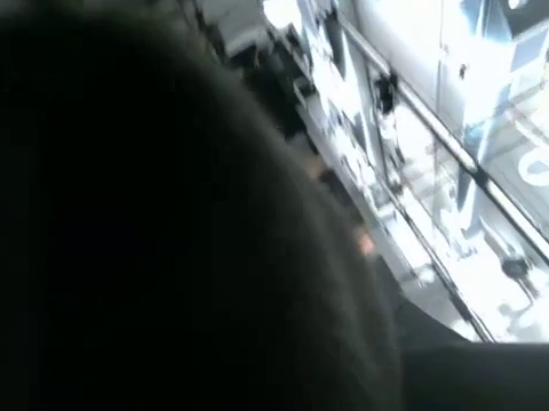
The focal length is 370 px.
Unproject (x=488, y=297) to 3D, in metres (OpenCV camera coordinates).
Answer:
(2.094, 0.900, 3.460)

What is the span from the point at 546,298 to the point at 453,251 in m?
0.877

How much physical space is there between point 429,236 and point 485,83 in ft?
5.952

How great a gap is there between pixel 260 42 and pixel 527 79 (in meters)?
2.449

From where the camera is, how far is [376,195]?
3.886 metres

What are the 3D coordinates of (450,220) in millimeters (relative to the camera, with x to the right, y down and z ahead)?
(1679, 148, 3431)

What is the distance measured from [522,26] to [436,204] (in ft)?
6.056

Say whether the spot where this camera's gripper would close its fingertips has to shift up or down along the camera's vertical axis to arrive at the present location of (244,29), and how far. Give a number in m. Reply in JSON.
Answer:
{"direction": "up", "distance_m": 1.745}

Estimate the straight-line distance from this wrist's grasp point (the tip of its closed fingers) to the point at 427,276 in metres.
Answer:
4.131

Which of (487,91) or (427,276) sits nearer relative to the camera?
(487,91)

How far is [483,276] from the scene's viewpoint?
3.488 metres

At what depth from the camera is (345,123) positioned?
3693 mm

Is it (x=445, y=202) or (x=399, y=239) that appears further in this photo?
(x=399, y=239)

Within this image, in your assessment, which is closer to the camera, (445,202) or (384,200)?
(445,202)

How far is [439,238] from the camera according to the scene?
362.9 centimetres

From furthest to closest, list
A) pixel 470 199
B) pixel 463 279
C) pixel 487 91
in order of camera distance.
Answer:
pixel 463 279 → pixel 470 199 → pixel 487 91

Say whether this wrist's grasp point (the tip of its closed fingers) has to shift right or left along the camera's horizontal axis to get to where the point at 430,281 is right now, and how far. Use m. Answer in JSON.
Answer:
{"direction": "right", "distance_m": 1.643}

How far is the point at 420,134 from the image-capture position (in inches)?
121.40

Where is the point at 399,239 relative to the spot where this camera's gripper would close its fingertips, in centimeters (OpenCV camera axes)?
(132.5, 34.3, 378.2)

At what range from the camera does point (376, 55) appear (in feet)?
9.763

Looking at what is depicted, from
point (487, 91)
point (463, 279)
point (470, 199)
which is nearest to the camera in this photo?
point (487, 91)

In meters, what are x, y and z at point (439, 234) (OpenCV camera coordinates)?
(1.663, 0.294, 3.619)

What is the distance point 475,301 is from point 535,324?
0.535 metres

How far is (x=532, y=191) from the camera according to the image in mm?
2621

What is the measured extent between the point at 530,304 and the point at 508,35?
2.510 metres

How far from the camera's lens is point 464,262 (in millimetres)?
3563

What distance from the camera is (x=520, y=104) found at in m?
2.363
